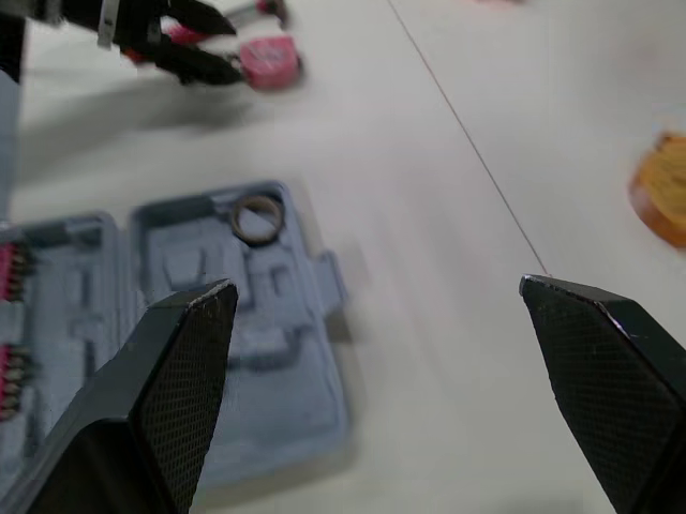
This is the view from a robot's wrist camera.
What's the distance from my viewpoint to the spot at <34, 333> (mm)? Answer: The camera is 275 millimeters from the spot at <34, 333>.
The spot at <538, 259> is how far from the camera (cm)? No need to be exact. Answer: Close to 34 centimeters.
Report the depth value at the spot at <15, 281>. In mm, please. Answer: Depth: 290 millimeters.
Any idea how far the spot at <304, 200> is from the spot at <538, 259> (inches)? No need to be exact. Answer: About 8 inches.
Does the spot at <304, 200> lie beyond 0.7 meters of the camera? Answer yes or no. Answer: No.
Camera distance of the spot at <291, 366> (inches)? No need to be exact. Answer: It's roughly 11 inches from the lens.
